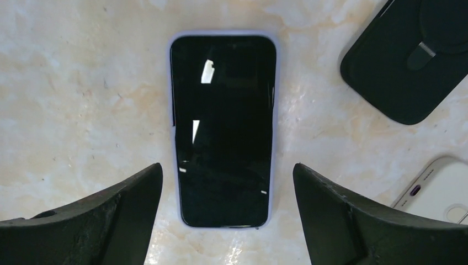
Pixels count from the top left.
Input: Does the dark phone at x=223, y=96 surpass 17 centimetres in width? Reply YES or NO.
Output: NO.
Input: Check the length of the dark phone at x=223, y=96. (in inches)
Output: Roughly 5.7 inches at its longest.
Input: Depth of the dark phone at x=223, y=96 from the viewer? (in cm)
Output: Close to 16.5 centimetres.
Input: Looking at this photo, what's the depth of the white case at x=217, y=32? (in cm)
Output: Roughly 15.4 centimetres.
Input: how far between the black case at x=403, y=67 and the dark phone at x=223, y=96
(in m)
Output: About 0.124 metres.
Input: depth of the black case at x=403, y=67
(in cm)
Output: Estimated at 16.0 centimetres.
